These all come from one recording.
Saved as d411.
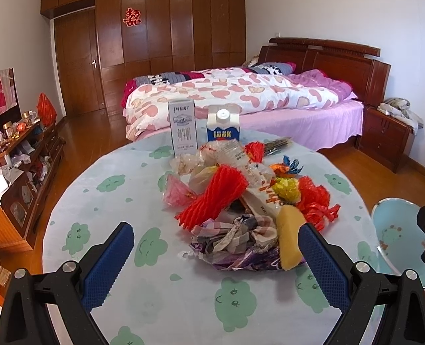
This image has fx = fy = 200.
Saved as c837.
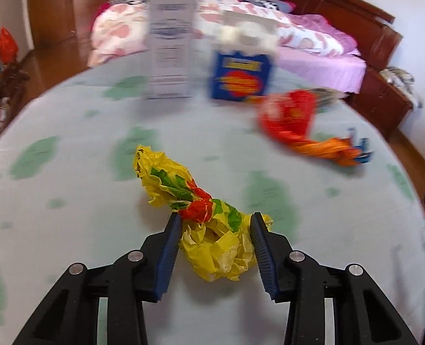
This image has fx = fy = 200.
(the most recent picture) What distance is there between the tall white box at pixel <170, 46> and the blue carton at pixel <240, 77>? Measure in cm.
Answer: 9.0 cm
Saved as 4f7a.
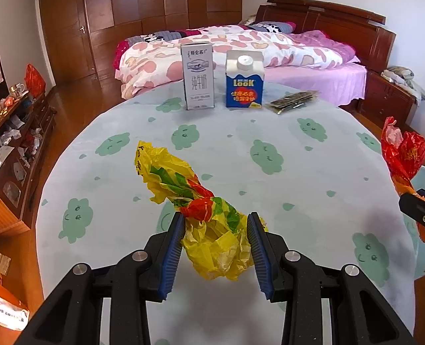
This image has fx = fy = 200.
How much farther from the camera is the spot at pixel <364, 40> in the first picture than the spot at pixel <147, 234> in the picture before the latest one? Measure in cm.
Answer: 126.8 cm
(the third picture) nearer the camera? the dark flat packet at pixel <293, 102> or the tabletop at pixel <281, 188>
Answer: the tabletop
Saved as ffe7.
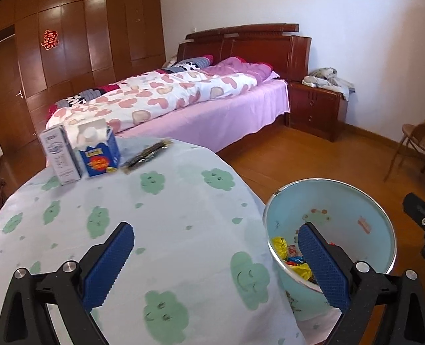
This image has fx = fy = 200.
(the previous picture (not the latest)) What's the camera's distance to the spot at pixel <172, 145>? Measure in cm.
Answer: 30.4 cm
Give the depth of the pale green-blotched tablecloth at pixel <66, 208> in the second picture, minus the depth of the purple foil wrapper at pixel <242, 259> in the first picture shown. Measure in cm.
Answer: -7.7 cm
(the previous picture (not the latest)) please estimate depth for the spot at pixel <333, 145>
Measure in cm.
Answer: 28.8 cm
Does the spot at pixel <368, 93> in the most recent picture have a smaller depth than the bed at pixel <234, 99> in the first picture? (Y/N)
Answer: N
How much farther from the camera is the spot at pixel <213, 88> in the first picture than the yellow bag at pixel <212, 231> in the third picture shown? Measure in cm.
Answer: 115.2 cm
